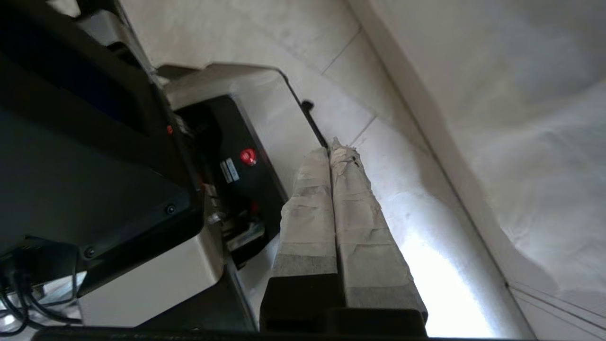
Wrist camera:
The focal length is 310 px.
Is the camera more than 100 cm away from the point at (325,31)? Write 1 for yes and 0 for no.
0
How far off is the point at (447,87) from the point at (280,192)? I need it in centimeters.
about 30.5 cm
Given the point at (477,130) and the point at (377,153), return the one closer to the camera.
the point at (477,130)
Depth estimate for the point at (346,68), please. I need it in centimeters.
about 77.2 cm
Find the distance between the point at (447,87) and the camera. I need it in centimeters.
about 33.4 cm
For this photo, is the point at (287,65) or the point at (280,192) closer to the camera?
the point at (280,192)
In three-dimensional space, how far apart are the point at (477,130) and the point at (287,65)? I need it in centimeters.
about 61.7 cm
